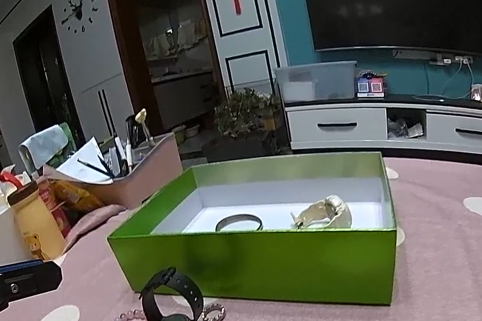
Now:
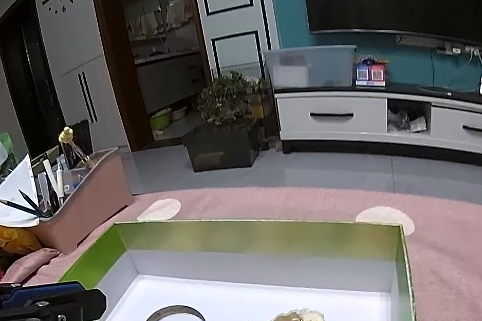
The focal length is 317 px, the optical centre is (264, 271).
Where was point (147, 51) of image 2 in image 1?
[160, 71]
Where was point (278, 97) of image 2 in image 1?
[288, 111]
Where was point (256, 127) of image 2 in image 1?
[269, 138]
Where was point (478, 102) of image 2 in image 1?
[469, 106]
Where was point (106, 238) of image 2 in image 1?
[186, 174]
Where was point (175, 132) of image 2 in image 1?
[190, 147]
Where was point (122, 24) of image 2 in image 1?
[139, 45]
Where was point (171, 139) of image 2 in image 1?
[187, 154]
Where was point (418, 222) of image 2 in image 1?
[400, 172]
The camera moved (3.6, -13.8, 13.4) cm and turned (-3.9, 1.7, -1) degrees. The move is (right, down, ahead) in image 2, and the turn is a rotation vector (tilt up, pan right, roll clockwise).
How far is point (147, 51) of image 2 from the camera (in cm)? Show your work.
Same point in image 1: (160, 71)
Lens distortion: too large to triangulate
Depth by eye ≈ 292.4 cm
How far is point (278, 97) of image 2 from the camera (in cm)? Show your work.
Same point in image 1: (288, 111)
Lens distortion: too large to triangulate
Depth by eye ≈ 153.1 cm
